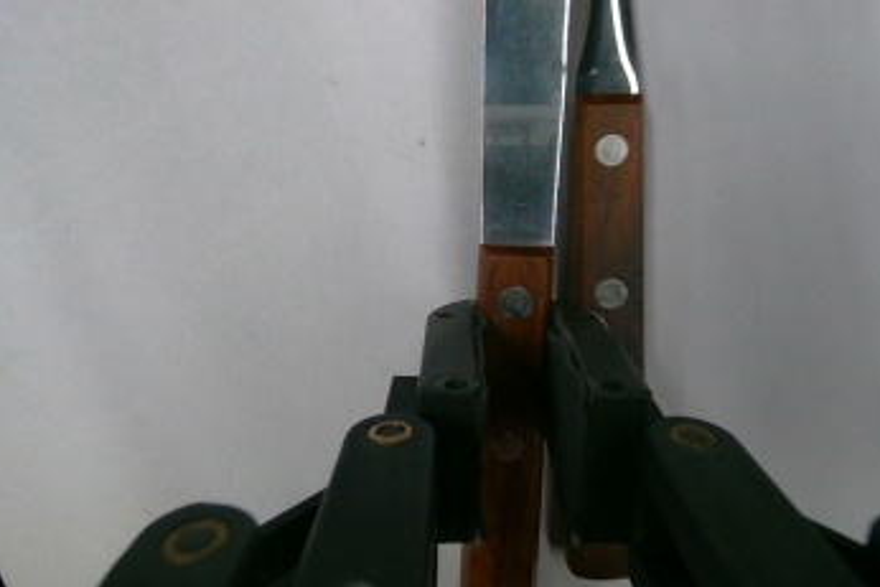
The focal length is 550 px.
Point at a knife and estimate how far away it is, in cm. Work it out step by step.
Pixel: (522, 166)
Edges: (476, 303), (547, 306)
Span in pixels = √((547 − 476)² + (306 − 303)²) = 71 px
Actual span ≈ 1.2 cm
Distance from the camera = focal length × actual span ÷ span in pixels = 550 × 1.2 ÷ 71 = 9.3 cm
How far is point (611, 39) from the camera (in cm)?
10.5
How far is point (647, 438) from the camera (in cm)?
6.9
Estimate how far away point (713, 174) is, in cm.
10.9
